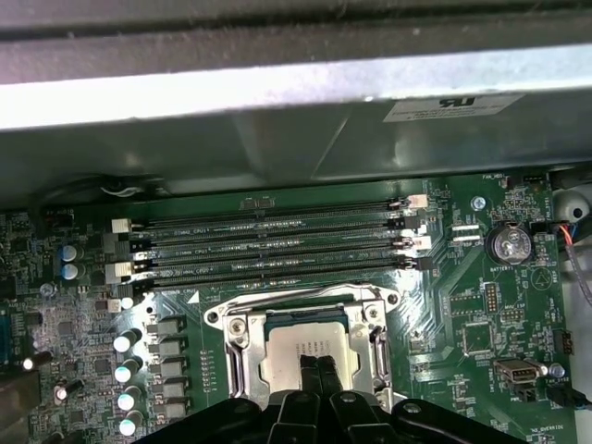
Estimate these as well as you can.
Depth of the cpu cover at pixel [305, 310] from the viewer in centimeters? No need to be exact. Number only. 18
Need depth of the coin battery at pixel [509, 242] from the camera. Answer in centimeters. No need to be exact. Number only. 19
